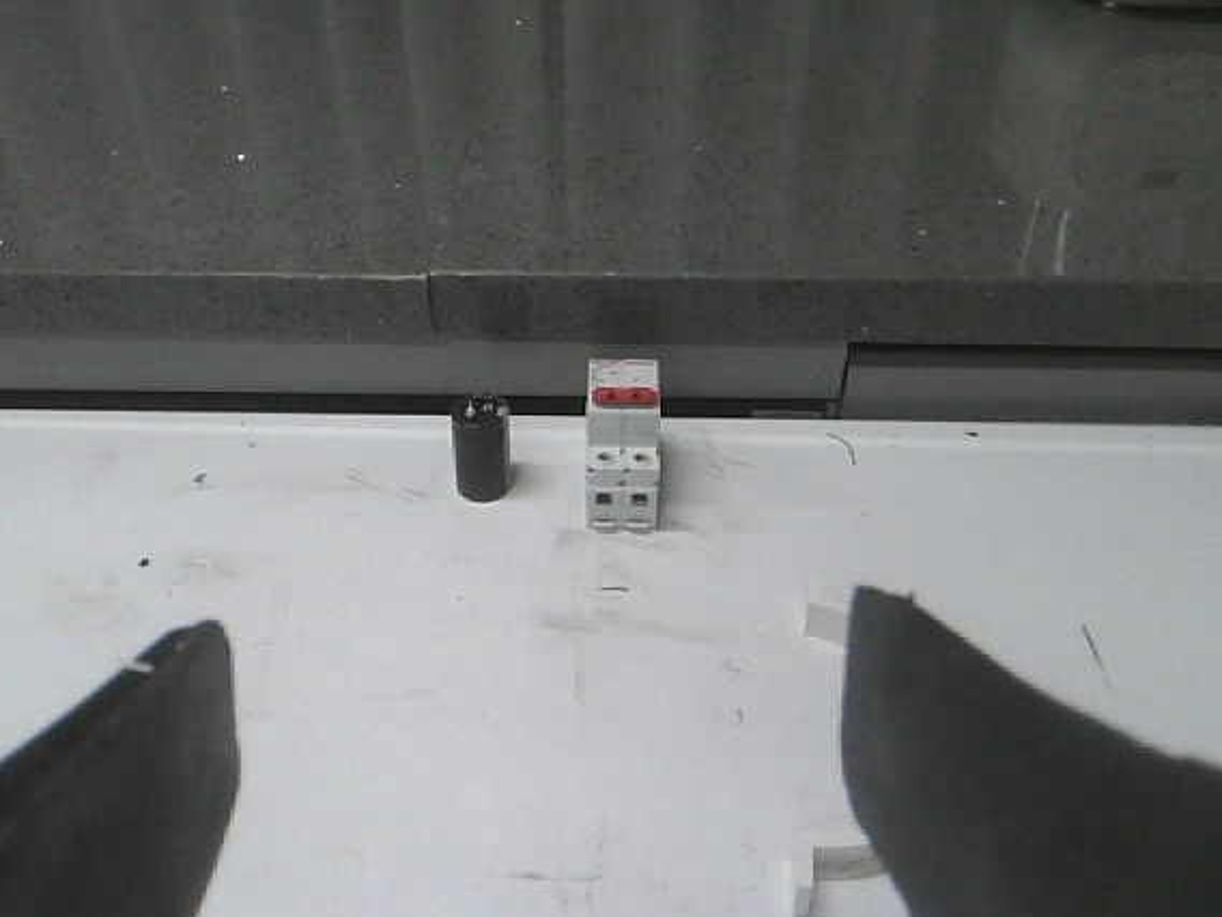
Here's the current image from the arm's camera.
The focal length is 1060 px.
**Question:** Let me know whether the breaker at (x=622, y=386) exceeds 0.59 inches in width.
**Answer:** Yes.

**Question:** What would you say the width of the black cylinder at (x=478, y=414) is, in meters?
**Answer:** 0.027

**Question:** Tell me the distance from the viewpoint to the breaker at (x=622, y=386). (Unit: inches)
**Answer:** 20.0

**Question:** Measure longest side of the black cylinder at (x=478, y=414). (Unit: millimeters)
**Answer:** 56

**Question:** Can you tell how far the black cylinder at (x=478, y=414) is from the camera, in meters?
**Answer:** 0.528

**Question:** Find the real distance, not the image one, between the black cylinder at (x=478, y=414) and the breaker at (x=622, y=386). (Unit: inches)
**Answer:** 2.9

